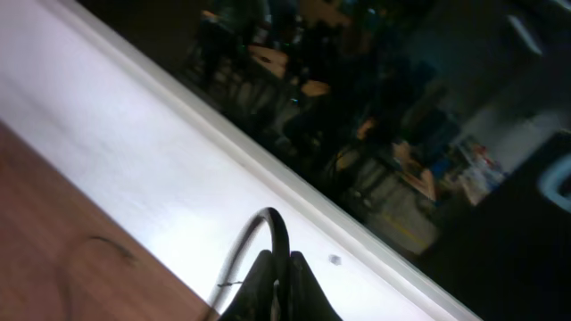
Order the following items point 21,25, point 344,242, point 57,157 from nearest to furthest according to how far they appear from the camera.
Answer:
1. point 344,242
2. point 21,25
3. point 57,157

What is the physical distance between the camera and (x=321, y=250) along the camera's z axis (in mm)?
527

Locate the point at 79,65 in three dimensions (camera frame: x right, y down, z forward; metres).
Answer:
(-0.427, -0.198, 0.602)

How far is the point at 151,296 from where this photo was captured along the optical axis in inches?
24.76

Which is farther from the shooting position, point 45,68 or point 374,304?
point 45,68

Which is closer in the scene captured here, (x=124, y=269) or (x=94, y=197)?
(x=124, y=269)

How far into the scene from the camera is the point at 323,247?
0.52 meters

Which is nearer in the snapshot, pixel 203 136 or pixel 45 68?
pixel 203 136

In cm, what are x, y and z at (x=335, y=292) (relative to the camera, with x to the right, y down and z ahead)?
(10.0, 25.1, 54.3)

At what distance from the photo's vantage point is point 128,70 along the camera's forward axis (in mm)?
565

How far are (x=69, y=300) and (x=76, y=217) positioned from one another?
198 millimetres

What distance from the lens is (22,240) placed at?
1.891ft

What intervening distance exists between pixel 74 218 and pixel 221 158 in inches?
16.17

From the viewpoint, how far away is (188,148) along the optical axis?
1.854ft

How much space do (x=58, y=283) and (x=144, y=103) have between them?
15.18 inches

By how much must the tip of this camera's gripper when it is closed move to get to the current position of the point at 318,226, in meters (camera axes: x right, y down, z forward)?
(0.064, 0.085, 0.421)

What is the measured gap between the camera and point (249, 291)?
66 mm

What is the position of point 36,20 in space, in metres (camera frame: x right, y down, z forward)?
(-0.523, -0.297, 0.609)

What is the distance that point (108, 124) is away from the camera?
2.050ft

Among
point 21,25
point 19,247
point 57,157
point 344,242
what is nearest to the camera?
point 344,242

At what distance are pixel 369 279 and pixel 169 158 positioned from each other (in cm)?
45.0

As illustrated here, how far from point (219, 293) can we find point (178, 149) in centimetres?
34.1

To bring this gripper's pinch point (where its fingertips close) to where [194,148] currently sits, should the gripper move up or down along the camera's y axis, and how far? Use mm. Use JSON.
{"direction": "up", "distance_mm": 57}

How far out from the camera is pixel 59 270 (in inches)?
22.45

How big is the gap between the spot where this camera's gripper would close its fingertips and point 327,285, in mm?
501

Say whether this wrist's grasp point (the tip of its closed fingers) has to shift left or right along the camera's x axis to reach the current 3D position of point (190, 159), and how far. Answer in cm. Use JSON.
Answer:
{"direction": "left", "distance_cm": 18.3}

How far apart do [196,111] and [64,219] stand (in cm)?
41.5
